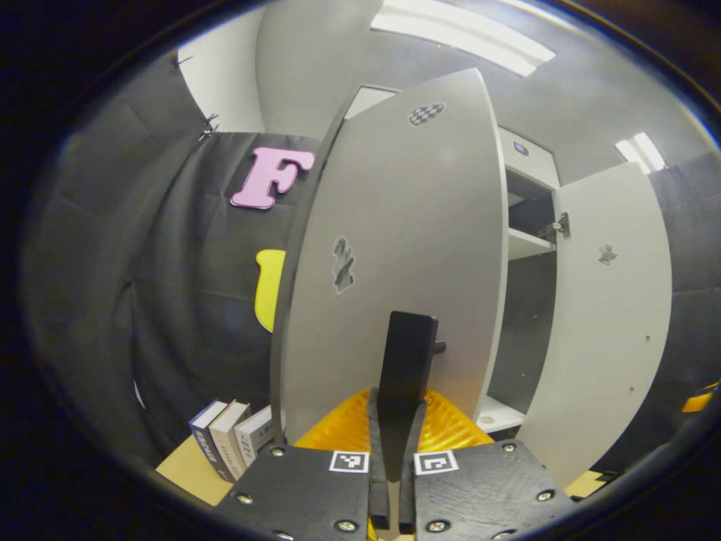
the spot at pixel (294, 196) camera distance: 19 centimeters
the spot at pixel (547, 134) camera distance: 25 centimeters
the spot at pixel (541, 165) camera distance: 10 centimeters
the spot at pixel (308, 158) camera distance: 20 centimeters
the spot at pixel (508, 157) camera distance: 9 centimeters
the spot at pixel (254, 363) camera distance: 16 centimeters
